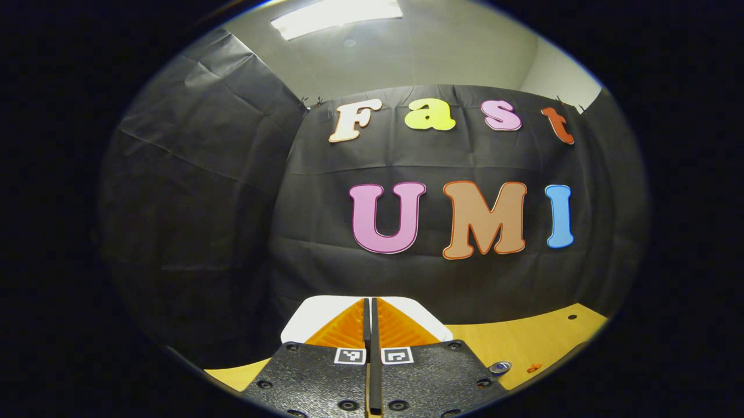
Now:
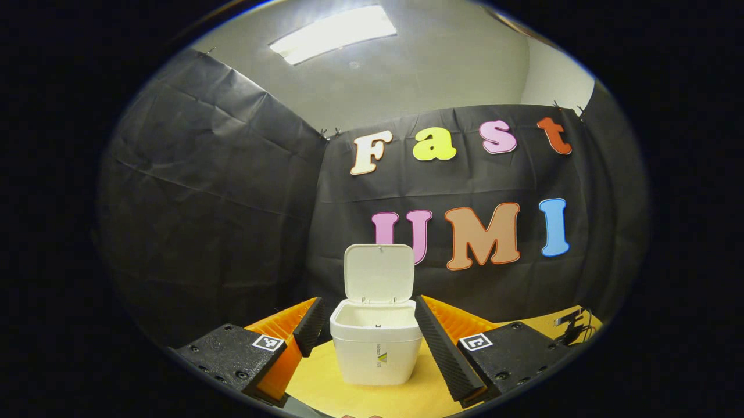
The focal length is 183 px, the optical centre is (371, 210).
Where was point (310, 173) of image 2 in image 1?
[282, 139]
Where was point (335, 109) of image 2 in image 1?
[321, 83]
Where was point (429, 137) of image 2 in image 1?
[424, 107]
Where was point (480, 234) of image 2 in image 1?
[484, 216]
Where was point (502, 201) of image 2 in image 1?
[508, 180]
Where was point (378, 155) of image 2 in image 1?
[363, 122]
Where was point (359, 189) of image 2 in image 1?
[337, 158]
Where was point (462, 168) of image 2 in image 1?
[462, 140]
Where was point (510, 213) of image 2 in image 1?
[517, 194]
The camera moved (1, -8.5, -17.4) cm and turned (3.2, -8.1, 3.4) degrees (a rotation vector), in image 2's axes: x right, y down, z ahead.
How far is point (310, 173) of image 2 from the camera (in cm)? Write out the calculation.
Same point in image 1: (282, 139)
Lens distortion: too large to triangulate
Depth ≈ 107.1 cm
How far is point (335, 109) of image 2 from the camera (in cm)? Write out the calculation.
Same point in image 1: (321, 83)
Lens distortion: too large to triangulate
Depth ≈ 164.1 cm
